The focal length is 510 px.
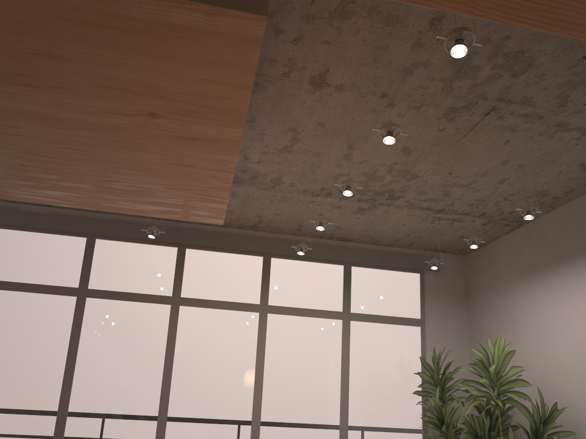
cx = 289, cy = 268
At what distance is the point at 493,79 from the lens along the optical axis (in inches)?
125

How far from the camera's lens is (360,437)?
5816mm

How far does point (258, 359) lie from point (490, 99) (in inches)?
145

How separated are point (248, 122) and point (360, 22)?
4.20 ft

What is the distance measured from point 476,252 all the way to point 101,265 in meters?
4.57

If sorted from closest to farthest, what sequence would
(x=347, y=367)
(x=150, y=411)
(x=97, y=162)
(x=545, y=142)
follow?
(x=97, y=162)
(x=545, y=142)
(x=150, y=411)
(x=347, y=367)

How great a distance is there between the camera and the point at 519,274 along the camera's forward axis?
18.2ft

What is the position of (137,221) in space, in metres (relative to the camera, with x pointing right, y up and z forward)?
(-1.78, 0.55, 5.94)

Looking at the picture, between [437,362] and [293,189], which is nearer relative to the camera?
[293,189]

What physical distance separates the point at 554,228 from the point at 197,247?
12.7 feet

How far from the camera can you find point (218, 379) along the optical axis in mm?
5664

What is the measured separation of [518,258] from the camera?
5.57 meters

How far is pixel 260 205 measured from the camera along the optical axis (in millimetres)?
5391

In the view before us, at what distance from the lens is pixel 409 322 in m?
6.28

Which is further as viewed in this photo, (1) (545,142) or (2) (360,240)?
(2) (360,240)

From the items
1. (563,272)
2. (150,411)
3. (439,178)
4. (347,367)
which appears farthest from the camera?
(347,367)

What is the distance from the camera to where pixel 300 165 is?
4450mm

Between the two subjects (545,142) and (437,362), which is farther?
(437,362)

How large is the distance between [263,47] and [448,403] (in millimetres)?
4784

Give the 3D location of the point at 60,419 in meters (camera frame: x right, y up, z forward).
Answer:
(-2.38, -1.57, 5.25)

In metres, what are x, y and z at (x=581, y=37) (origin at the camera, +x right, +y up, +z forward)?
(1.14, 0.90, 1.97)

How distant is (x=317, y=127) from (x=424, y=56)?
103 centimetres

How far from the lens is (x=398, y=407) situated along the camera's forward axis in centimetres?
599
